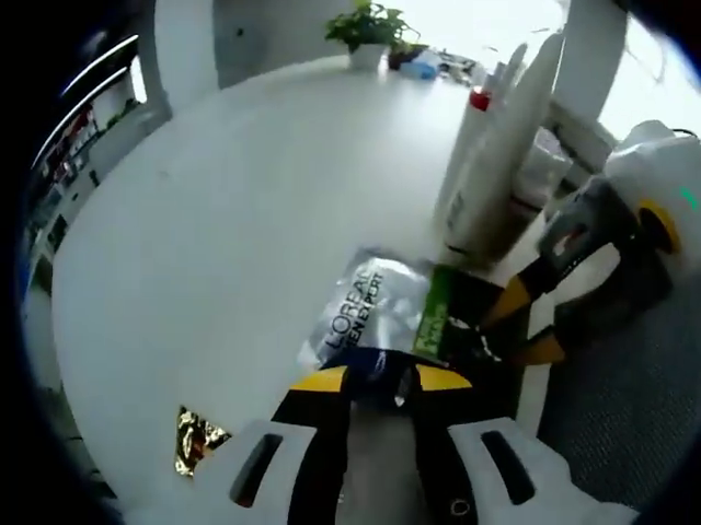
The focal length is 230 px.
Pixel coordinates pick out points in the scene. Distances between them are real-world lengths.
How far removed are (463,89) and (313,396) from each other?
3.196 ft

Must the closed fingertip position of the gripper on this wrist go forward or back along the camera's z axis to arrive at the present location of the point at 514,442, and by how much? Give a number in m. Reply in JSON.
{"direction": "back", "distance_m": 0.082}

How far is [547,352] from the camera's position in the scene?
4.32 inches

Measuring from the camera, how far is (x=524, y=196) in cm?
11.3

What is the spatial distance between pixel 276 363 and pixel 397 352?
0.266 ft

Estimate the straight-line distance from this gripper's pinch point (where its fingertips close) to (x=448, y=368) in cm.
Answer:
5.5

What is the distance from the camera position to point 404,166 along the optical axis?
26.0 cm

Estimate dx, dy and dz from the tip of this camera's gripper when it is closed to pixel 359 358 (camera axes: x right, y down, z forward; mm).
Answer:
(-6, 6, 16)

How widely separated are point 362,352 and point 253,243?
0.439 ft

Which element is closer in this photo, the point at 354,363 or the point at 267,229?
the point at 354,363

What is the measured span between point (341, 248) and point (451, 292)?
9.5cm

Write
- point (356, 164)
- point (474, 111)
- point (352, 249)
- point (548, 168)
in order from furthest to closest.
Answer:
point (356, 164), point (352, 249), point (474, 111), point (548, 168)

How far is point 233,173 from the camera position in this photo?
0.812 ft

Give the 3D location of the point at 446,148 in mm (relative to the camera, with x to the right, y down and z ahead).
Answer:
(109, -179, 300)

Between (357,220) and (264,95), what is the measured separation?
23.29 inches

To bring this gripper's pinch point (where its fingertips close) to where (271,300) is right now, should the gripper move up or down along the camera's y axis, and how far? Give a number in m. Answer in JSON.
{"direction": "up", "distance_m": 0.027}

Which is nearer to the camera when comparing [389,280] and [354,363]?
[354,363]

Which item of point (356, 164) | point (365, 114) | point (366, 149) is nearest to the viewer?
point (356, 164)

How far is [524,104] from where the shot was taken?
0.204 feet

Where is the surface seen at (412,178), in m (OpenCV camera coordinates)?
(0.045, -0.102, 0.247)

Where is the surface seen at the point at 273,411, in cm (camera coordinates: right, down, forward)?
(-6.4, 9.2, 12.0)

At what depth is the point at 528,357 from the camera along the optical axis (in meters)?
0.120

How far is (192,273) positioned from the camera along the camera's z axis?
6.60 inches

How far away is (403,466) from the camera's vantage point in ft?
0.345

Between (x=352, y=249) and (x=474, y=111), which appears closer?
(x=474, y=111)

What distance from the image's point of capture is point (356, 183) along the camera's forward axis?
237mm

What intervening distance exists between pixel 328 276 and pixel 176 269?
0.159 meters
